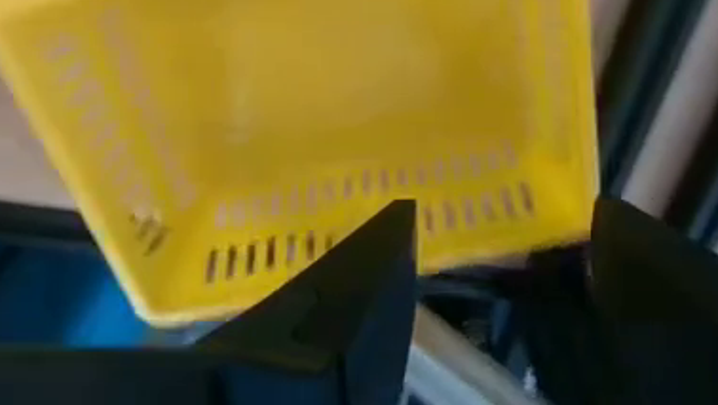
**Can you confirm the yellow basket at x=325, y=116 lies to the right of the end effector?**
no

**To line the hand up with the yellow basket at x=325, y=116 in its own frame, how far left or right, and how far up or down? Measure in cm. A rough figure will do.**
Move 5 centimeters to the left and 2 centimeters down.

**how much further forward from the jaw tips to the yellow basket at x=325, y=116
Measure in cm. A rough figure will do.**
Estimated 11 centimeters.

